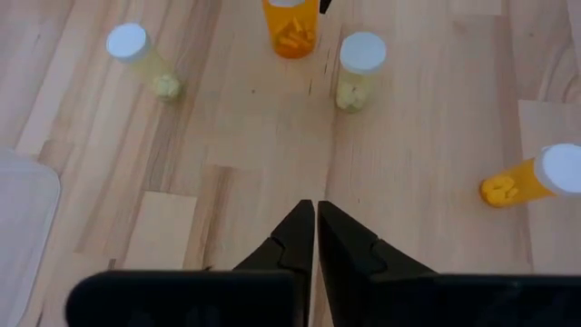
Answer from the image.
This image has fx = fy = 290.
the spot at pixel (x=508, y=34) camera range: 24.1 cm
camera range to the spot at pixel (x=415, y=132): 22.3 cm
depth to the spot at pixel (x=194, y=73): 24.8 cm
3D dist the spot at pixel (x=128, y=56) to the spot at pixel (x=133, y=46): 0.7 cm
the spot at pixel (x=386, y=136) z-depth: 22.3 cm
the spot at pixel (x=128, y=56) depth estimate: 18.4 cm
